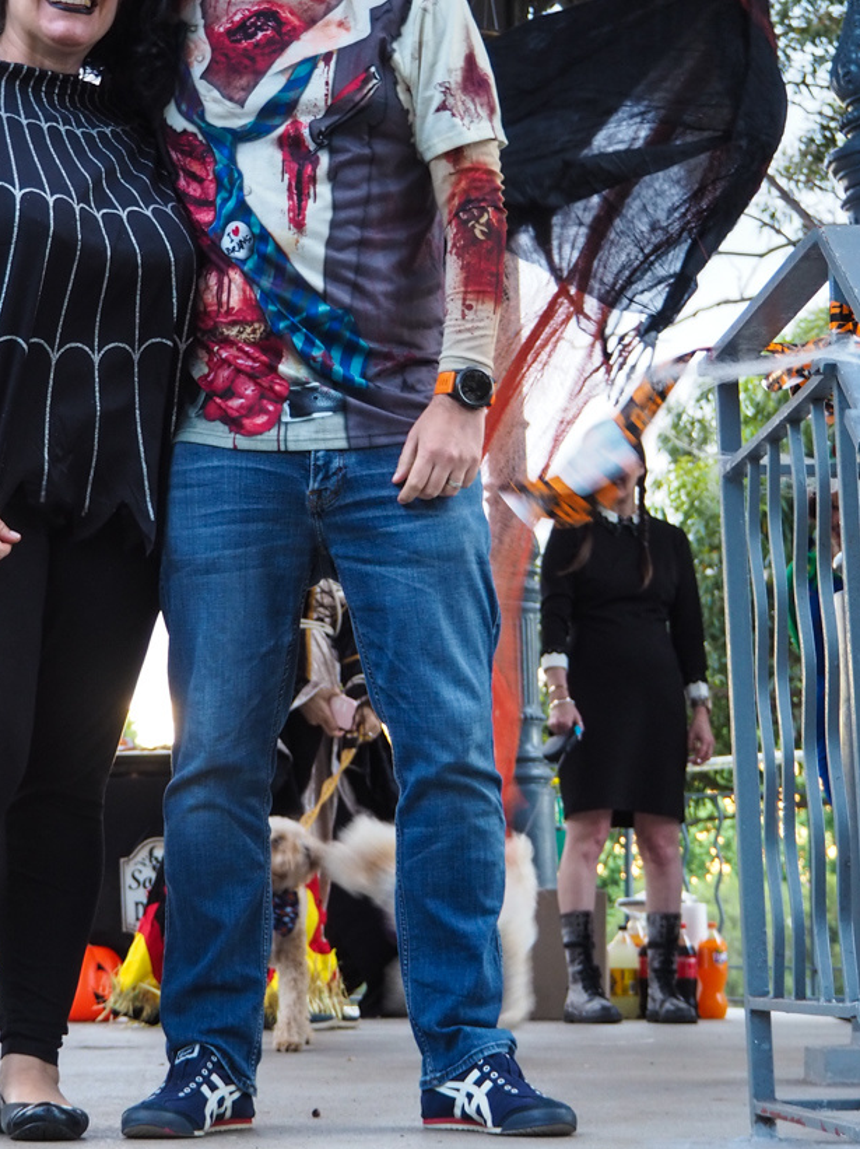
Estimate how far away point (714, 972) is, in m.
6.53
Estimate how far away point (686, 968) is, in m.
6.02
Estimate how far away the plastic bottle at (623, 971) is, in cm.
637.5
